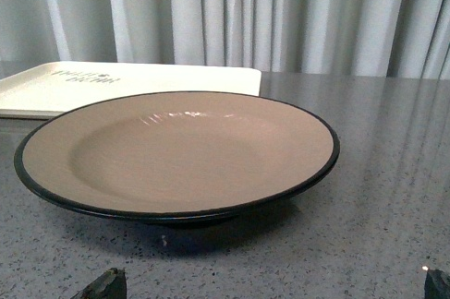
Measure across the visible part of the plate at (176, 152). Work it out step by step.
Actual span ≈ 20.3 cm
Edge pixels: (15, 158), (337, 158)
Apparent span = 337 - 15 = 322 px
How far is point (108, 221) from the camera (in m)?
0.257
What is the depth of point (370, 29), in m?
0.668
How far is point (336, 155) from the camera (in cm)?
24.0
